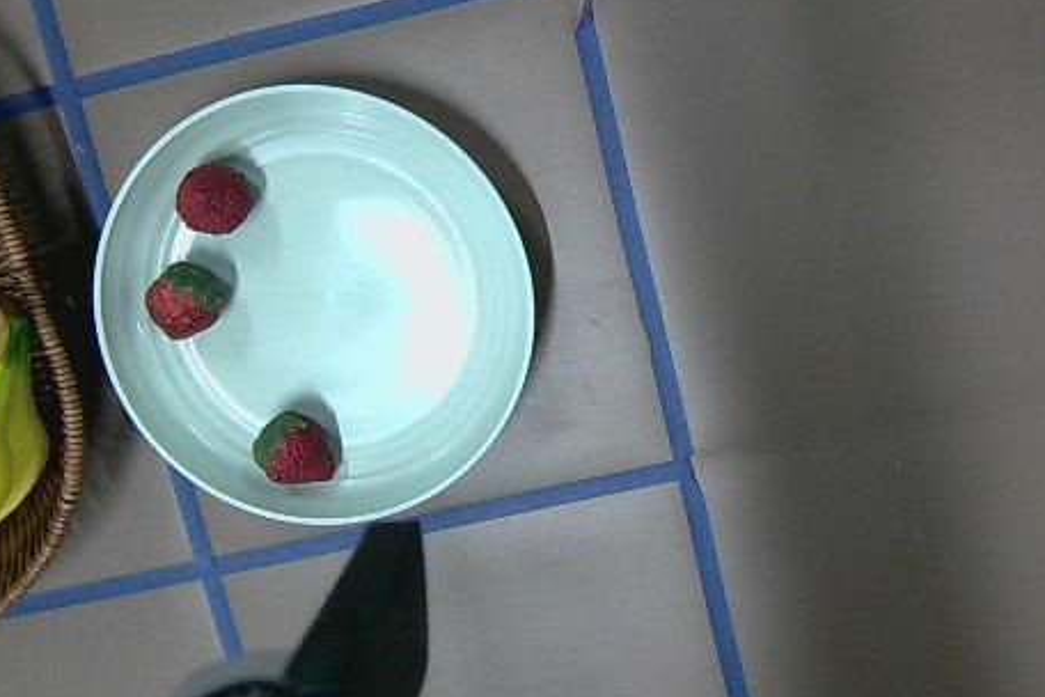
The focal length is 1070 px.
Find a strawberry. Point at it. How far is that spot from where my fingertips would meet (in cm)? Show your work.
Where the fingertips would meet: at (729, 464), depth ≈ 15.9 cm
Strawberry: at (294, 450), depth ≈ 47.4 cm
Ahead = object depth − fingertip depth = 47.4 − 15.9 = 31.5 cm
Right of the fingertips ≈ -17.0 cm
Down from the fingertips ≈ 7.0 cm
Distance = √(ahead² + right² + down²) = √(31.5² + (-17.0)² + 7.0²) = 36.5 cm
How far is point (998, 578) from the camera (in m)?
0.50
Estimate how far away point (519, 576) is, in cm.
50.6
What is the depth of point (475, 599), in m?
0.51
